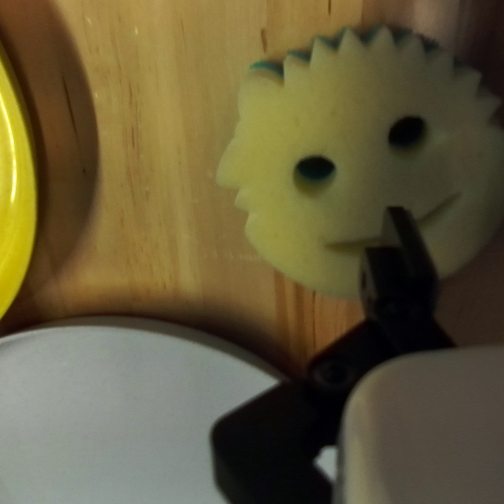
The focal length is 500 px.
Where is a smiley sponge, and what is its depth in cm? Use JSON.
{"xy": [368, 135], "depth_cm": 16.4}
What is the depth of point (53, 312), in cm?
24.8
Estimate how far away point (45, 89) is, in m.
0.196
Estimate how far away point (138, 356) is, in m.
0.257
